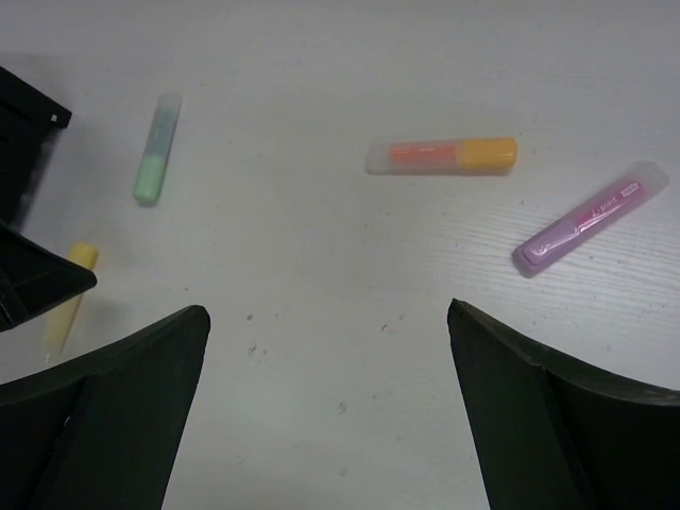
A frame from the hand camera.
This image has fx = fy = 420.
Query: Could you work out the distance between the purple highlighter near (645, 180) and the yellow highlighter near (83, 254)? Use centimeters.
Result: Roughly 48.4 cm
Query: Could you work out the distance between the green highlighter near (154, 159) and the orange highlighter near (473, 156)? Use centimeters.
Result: Roughly 29.8 cm
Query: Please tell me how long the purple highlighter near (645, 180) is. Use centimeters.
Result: Roughly 12.5 cm
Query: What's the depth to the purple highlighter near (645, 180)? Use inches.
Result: Roughly 11.8 in
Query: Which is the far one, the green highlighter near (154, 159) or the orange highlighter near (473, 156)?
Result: The green highlighter
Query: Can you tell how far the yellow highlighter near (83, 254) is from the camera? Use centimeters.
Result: Roughly 40.2 cm
